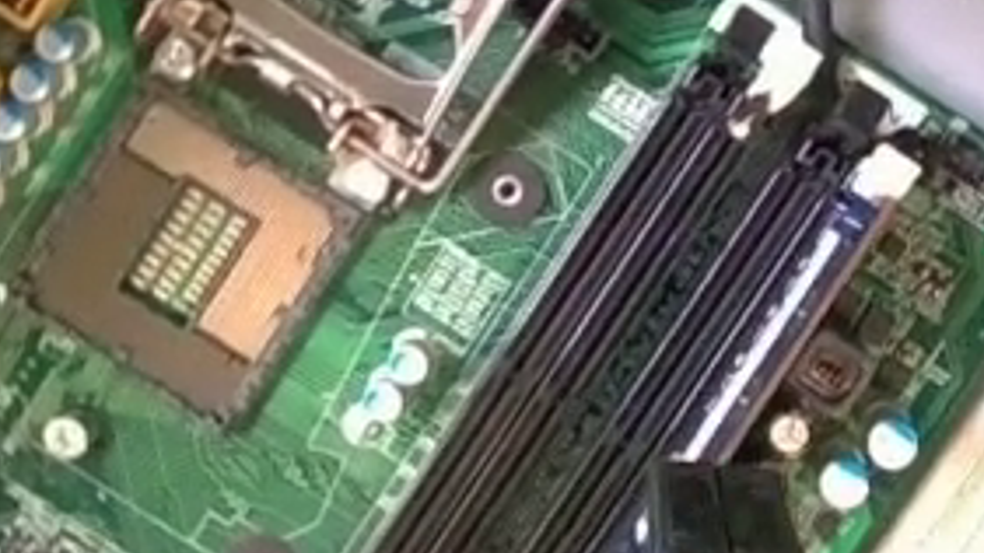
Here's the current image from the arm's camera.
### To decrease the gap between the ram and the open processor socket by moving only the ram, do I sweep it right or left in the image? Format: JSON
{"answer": "left"}

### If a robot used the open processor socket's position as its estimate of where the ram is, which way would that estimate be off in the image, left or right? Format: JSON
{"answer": "left"}

